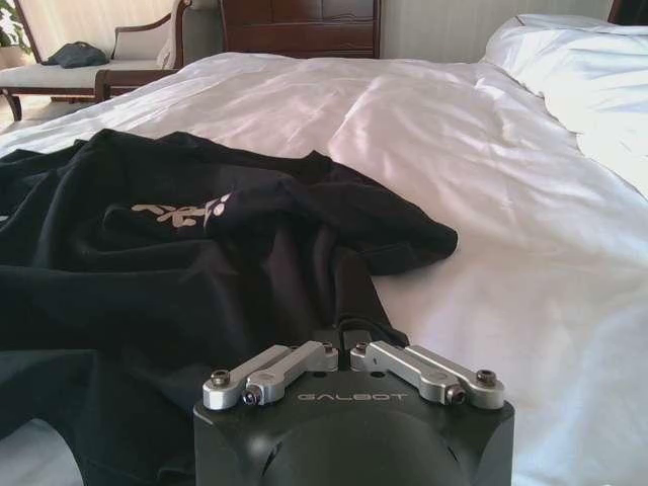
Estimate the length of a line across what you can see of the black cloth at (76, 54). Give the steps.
Actual size ≈ 42.2 cm
Edge pixels: (50, 57), (102, 52)
Size in the image = √((102 − 50)² + (57 − 52)²) = 52 px
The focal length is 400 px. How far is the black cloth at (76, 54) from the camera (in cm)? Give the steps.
Distance from the camera = focal length × actual size / size in the image = 400 × 42.2 / 52 = 324.6 cm
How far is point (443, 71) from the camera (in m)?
1.177
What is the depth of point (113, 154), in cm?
55.4
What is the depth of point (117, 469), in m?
0.196
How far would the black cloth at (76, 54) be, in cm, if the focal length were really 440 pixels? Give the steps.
Distance from the camera = focal length × actual size / size in the image = 440 × 42.2 / 52 = 357.1 cm
